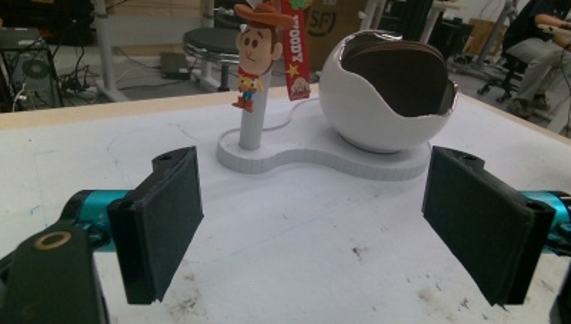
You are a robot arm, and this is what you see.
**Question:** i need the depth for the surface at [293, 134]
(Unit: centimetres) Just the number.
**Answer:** 32.3

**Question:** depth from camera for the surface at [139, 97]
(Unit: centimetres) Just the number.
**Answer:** 171.2

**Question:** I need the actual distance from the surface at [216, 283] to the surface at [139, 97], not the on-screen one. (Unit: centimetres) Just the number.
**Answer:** 176.5

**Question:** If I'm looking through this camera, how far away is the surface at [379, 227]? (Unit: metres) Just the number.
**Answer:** 0.248

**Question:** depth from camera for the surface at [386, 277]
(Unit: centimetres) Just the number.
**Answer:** 20.7

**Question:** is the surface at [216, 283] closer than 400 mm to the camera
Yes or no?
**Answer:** Yes.

